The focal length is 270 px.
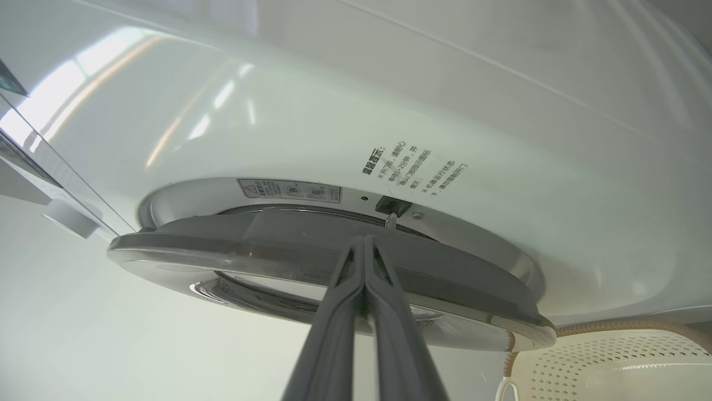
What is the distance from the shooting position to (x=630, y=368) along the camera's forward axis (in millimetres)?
386

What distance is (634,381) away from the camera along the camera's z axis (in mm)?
378

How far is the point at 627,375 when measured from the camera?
388 mm

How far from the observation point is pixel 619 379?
1.290 ft

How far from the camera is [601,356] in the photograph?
1.297ft
